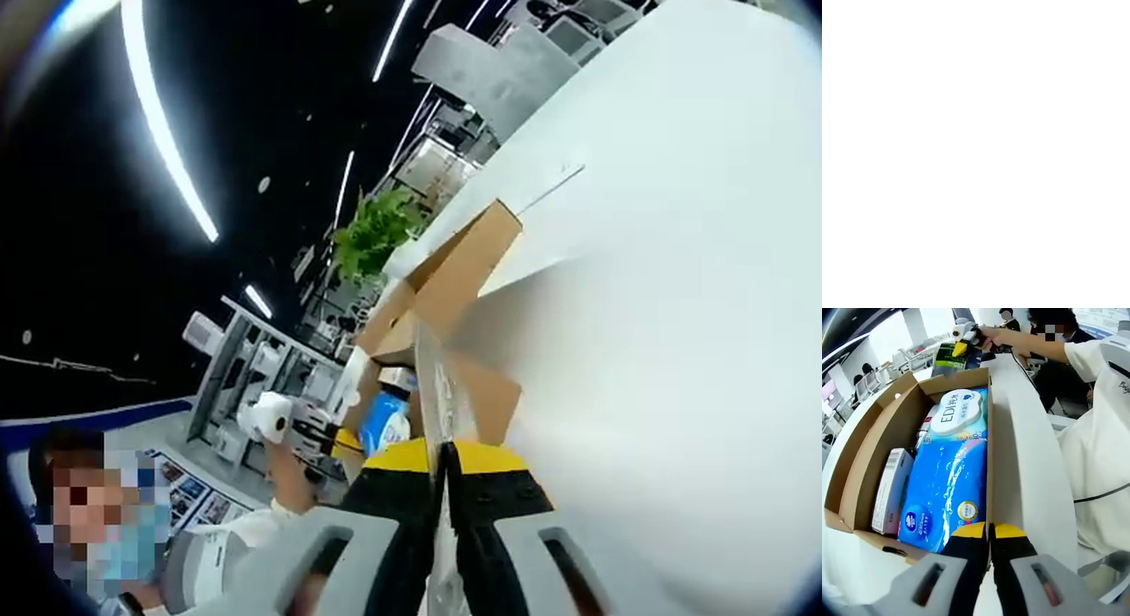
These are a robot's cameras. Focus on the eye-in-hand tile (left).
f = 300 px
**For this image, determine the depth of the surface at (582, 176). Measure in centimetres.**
It's 31.4 centimetres away.

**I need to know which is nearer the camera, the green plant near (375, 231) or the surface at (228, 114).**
The green plant near (375, 231) is nearer.

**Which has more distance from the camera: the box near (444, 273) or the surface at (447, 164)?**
The surface at (447, 164) is further.

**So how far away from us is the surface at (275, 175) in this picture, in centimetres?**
About 315.0 centimetres from the camera.

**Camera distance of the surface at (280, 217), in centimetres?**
That's 397.6 centimetres.

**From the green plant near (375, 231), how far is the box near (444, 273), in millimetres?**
I'd say 720 millimetres.

